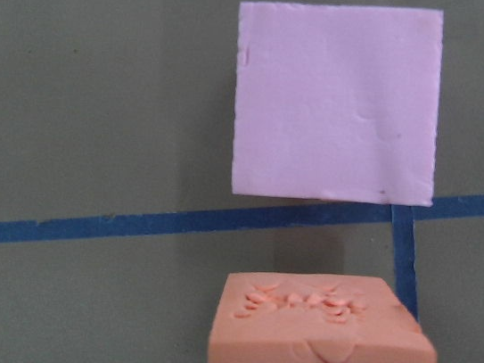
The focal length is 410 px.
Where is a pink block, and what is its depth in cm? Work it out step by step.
Position in the image: (338, 82)
Edges: (237, 97), (437, 108)
Span in pixels = sqrt((437 - 237)^2 + (108 - 97)^2) = 200 px
Physical span ≈ 6.1 cm
Depth = focal length * physical span / span in pixels = 410 * 6.1 / 200 = 12.5 cm
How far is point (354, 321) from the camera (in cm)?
12.0
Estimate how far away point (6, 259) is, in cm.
19.0
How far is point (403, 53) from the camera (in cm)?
12.5
